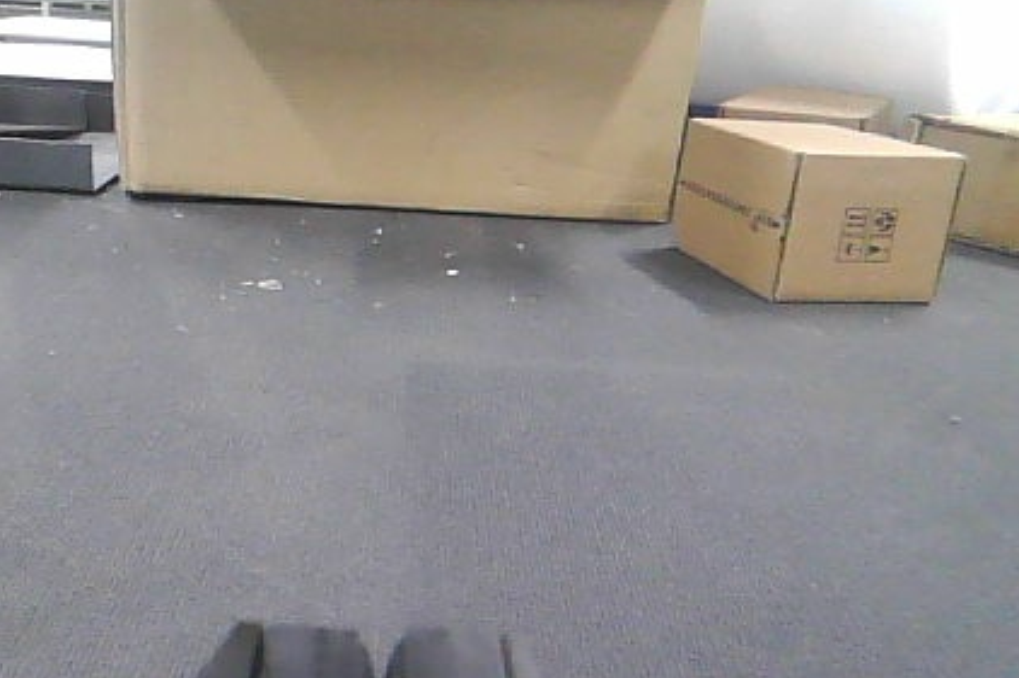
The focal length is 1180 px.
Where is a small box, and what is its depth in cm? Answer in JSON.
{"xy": [817, 208], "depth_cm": 73.8}
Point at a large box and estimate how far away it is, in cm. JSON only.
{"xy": [406, 63], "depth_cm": 90.9}
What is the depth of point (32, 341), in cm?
62.8
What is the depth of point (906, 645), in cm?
39.2
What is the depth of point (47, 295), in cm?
70.4
